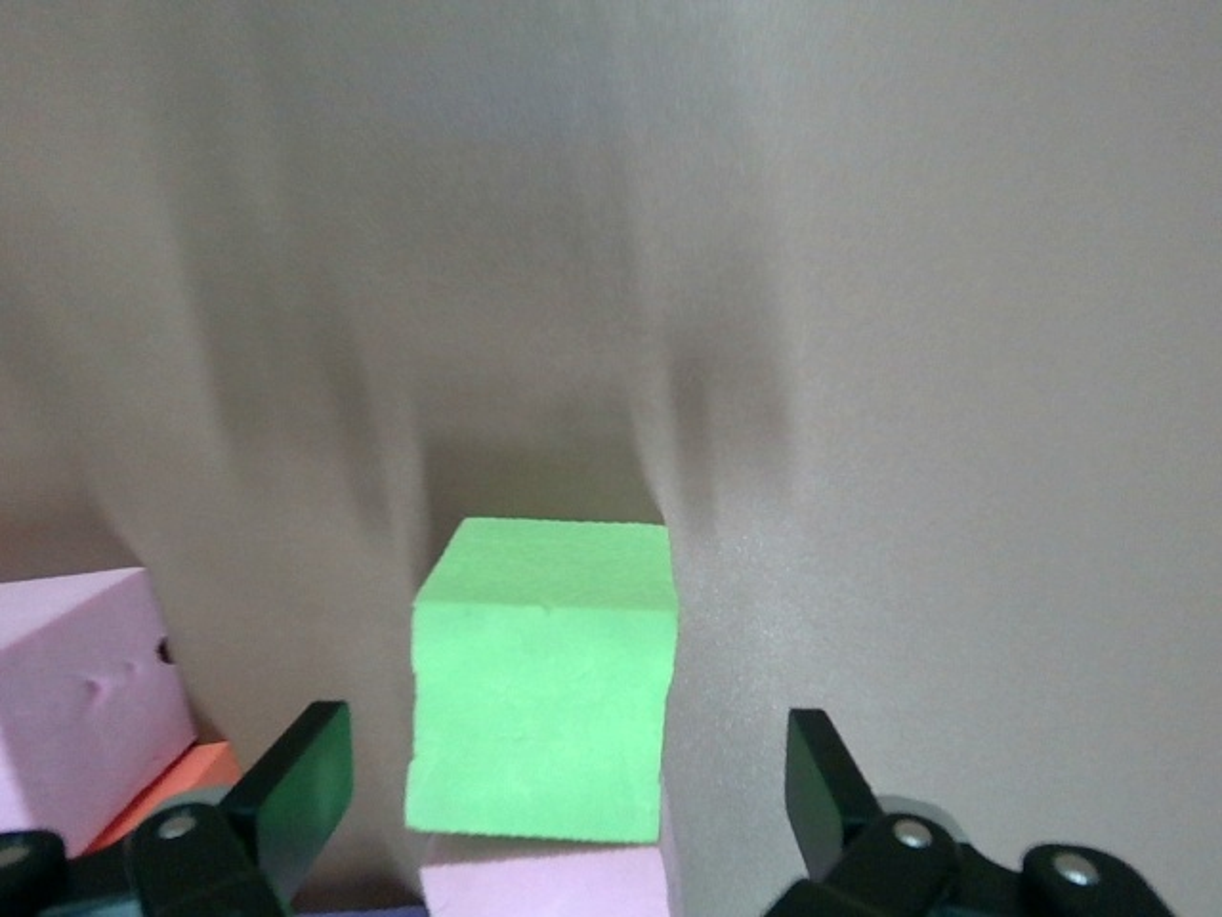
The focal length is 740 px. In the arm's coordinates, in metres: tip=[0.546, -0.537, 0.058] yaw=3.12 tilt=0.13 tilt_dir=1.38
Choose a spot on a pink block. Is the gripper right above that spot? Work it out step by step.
Pink block: pixel (545, 883)
Going straight down, the gripper lands at: (570, 746)
Gap right in the picture: about -0.007 m
Gap up in the picture: about -0.035 m
Picture right, in the arm's axes = (cos(yaw), sin(yaw)) = (cos(3.12), sin(3.12)) = (-1.000, 0.022)
Picture up, in the arm's axes = (-sin(yaw), cos(yaw)) = (-0.022, -1.000)
Move = gap right * picture right + gap up * picture up = -0.007 * (-1.000, 0.022) + (-0.035) * (-0.022, -1.000) = (0.008, 0.035) m
Goal = tip + move = (0.546, -0.537) + (0.008, 0.035) = (0.554, -0.502) m
Length of the move = sqrt(0.008^2 + 0.035^2) = 0.036 m
Lined up (within 0.02 m)? 0.036 >= 0.02, so no
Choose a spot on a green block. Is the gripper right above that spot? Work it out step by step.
Green block: pixel (545, 677)
Going straight down, the gripper lands at: (570, 746)
Gap right in the picture: about -0.004 m
Gap up in the picture: about 0.021 m
Picture right, in the arm's axes = (cos(yaw), sin(yaw)) = (cos(3.12), sin(3.12)) = (-1.000, 0.022)
Picture up, in the arm's axes = (-sin(yaw), cos(yaw)) = (-0.022, -1.000)
Move = gap right * picture right + gap up * picture up = -0.004 * (-1.000, 0.022) + 0.021 * (-0.022, -1.000) = (0.004, -0.021) m
Goal = tip + move = (0.546, -0.537) + (0.004, -0.021) = (0.550, -0.558) m
Length of the move = sqrt(0.004^2 + (-0.021)^2) = 0.021 m
Lined up (within 0.02 m)? 0.021 >= 0.02, so no
